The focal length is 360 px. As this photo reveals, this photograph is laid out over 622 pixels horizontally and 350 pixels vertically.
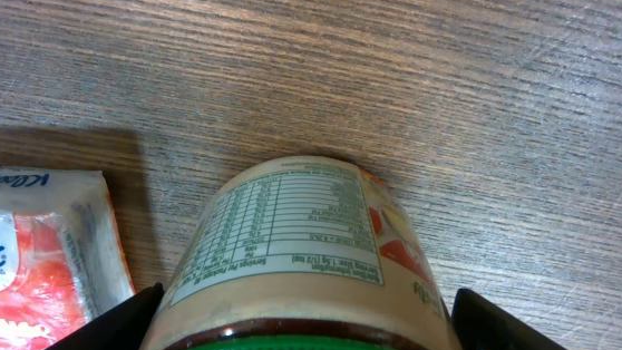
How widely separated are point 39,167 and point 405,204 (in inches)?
4.44

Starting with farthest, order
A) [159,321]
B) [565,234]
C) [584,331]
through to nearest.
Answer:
[584,331]
[565,234]
[159,321]

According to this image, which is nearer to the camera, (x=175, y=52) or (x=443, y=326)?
(x=443, y=326)

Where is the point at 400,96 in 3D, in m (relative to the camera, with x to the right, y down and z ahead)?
(0.024, -0.021, 0.097)

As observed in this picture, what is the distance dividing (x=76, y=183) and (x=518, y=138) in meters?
0.126

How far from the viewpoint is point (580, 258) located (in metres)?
0.122

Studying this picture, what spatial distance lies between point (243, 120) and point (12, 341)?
95 millimetres

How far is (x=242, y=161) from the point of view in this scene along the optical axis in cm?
10.7

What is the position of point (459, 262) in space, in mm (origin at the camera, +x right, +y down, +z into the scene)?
(51, 30, 124)

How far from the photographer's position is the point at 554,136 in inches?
4.00

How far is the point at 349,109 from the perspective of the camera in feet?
0.324

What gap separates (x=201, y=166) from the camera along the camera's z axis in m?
0.108

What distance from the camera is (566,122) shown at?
10.0cm

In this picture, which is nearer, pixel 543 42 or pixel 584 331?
pixel 543 42

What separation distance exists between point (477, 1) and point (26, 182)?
0.126 m

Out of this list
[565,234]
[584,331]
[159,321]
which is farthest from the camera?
[584,331]

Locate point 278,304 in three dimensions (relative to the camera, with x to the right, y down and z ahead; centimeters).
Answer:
(-0.5, 2.1, 5.7)

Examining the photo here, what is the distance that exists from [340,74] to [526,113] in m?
0.052

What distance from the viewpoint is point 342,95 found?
3.82 inches

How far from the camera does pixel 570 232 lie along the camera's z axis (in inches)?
4.62

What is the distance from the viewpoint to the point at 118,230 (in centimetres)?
11.9

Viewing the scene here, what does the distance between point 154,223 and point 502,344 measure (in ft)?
0.334

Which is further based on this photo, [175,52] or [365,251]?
[175,52]
